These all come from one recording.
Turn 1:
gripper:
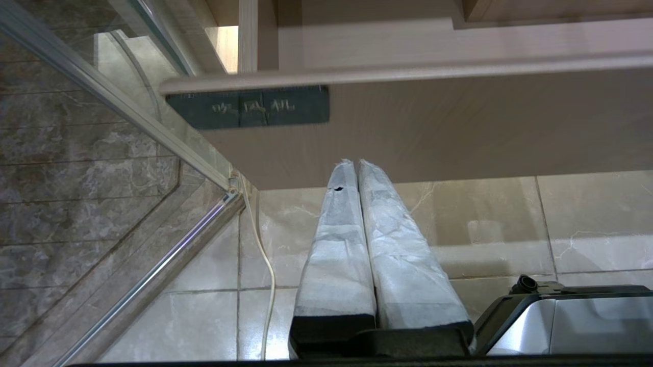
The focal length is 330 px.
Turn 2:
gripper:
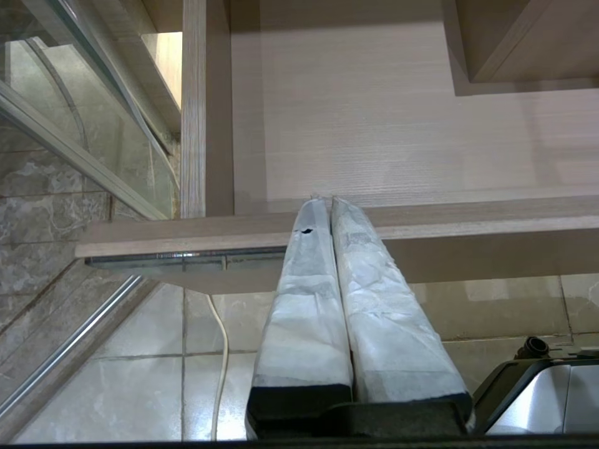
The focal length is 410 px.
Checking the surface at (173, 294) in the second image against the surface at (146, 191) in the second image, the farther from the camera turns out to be the surface at (173, 294) in the second image.
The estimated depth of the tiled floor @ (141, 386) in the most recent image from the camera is 55.5 centimetres.
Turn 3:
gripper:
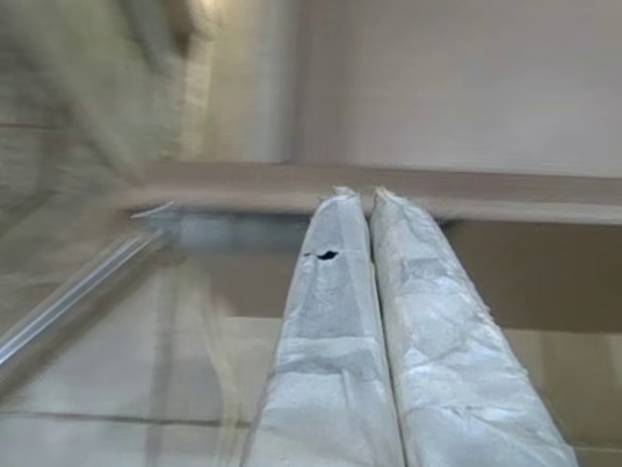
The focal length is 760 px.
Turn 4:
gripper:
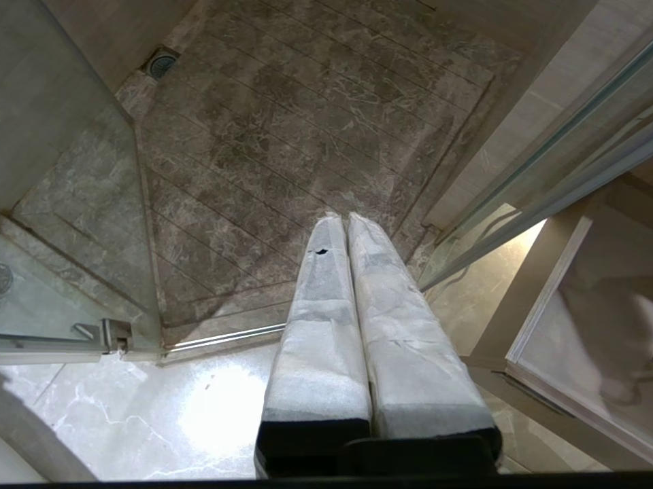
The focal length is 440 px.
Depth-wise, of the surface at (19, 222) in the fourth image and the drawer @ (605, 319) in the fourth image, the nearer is the drawer @ (605, 319) in the fourth image.
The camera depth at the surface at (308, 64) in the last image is 107.7 centimetres.
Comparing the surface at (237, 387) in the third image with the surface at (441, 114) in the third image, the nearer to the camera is the surface at (441, 114) in the third image.
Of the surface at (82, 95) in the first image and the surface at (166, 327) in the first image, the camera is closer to the surface at (166, 327) in the first image.
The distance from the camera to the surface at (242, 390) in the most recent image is 89.8 centimetres.
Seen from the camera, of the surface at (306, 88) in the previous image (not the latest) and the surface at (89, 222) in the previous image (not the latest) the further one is the surface at (89, 222) in the previous image (not the latest).
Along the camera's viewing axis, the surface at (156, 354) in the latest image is 80.8 centimetres out.
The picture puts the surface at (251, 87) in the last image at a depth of 105.0 centimetres.
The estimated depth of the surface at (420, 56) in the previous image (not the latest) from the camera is 44.1 centimetres.
